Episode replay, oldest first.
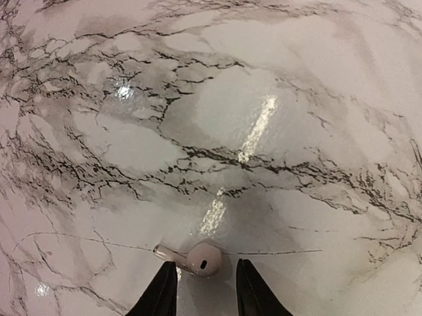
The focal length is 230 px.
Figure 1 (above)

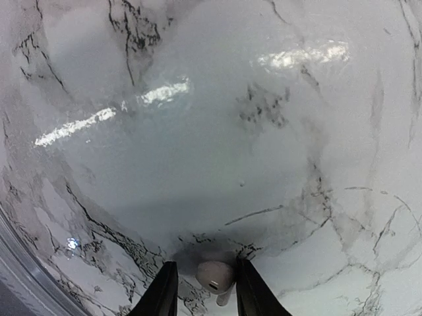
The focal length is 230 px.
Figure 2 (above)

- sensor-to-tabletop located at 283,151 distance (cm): 7.0
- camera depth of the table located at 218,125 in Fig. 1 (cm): 10.9
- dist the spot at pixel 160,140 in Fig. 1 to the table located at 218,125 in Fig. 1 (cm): 3.0
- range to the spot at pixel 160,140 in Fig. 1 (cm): 11.3
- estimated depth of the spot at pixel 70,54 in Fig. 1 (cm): 13.2
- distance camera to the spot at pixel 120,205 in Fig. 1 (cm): 11.3
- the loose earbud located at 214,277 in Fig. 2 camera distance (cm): 8.6
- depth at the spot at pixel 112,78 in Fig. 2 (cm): 6.4
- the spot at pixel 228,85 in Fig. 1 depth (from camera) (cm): 11.0
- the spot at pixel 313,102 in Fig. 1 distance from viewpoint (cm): 10.2
